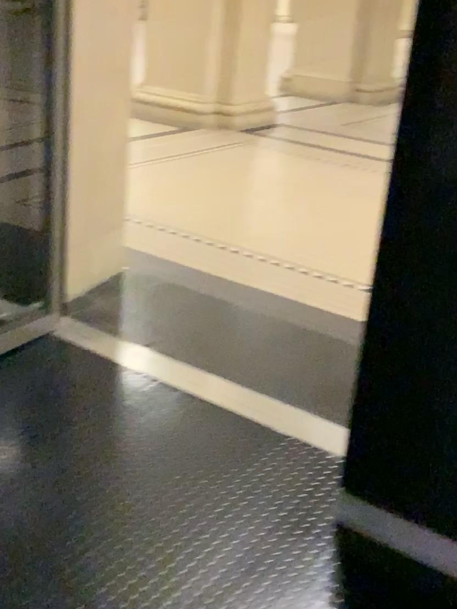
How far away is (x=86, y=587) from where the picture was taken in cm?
207

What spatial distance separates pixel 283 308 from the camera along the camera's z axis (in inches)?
144

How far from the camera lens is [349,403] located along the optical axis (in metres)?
2.31

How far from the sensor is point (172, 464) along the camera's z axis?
255 centimetres

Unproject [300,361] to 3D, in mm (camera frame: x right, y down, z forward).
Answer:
(259, 208, 3212)

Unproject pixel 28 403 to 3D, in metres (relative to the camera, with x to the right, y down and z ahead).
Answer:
(-0.64, 0.32, 2.81)

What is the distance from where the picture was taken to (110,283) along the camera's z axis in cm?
378

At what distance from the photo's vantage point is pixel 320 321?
3.57m

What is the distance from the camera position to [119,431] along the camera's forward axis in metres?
2.69

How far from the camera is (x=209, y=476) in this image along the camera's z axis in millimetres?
2500

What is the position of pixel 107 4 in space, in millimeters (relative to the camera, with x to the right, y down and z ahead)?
(-466, -1152, 3299)

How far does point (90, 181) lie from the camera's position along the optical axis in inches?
139
